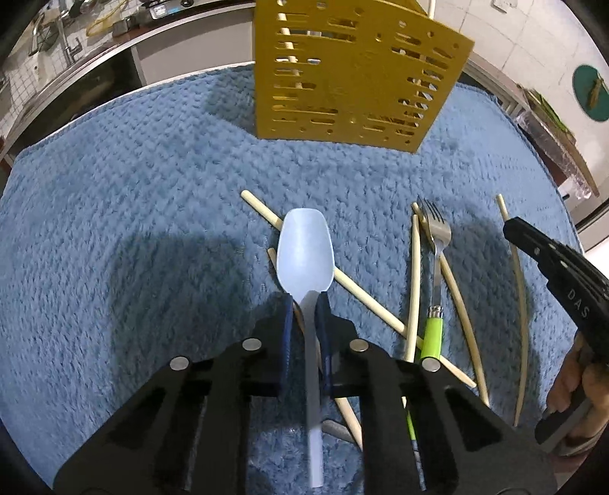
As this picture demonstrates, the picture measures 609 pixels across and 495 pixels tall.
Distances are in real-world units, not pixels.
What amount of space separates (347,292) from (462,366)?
106mm

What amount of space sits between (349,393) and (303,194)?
0.423 ft

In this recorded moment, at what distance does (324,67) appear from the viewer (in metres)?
0.124

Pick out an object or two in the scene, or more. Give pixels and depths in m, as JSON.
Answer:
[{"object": "blue towel", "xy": [152, 190], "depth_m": 0.149}, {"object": "spoon", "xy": [305, 255], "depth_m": 0.134}]

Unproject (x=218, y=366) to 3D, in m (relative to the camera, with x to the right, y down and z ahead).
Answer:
(-0.027, 0.040, 0.064)

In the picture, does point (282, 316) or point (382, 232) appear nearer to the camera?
point (282, 316)

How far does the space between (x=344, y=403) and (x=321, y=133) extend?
19.3cm

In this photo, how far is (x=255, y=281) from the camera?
0.436ft

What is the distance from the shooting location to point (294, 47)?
0.109m

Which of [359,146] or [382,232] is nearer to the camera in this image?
[382,232]

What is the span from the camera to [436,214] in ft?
0.523

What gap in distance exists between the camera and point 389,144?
0.190 m

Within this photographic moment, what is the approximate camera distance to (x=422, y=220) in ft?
0.518

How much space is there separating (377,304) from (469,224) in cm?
12.2

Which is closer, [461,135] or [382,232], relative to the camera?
[382,232]

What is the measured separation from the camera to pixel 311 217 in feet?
0.460

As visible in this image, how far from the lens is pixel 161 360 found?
0.106m

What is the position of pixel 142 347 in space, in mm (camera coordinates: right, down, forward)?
(-97, 63, 107)
